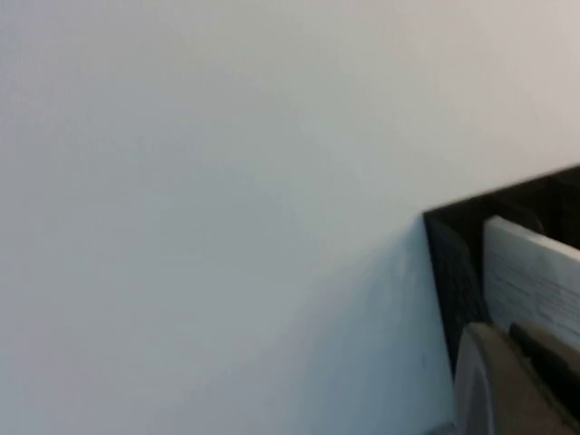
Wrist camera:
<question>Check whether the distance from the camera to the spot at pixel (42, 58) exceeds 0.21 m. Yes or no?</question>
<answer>yes</answer>
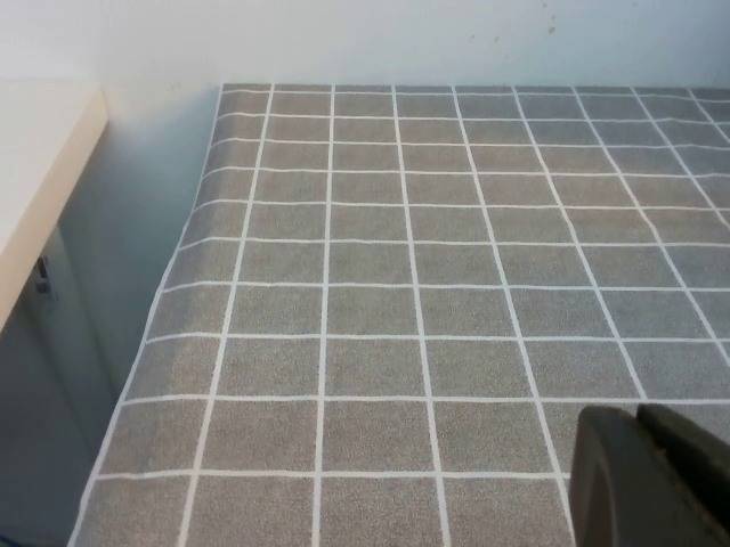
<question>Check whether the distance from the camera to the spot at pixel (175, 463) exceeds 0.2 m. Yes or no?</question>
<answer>yes</answer>
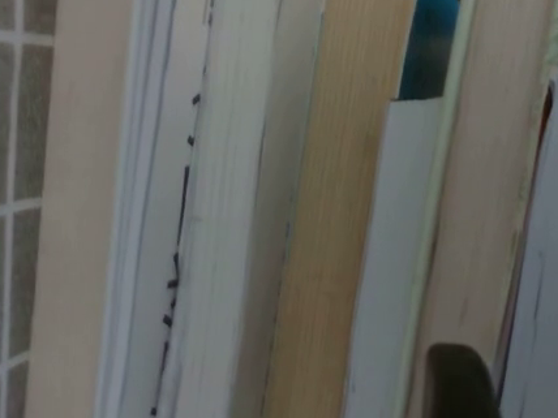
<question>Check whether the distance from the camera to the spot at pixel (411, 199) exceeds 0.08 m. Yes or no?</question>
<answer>yes</answer>
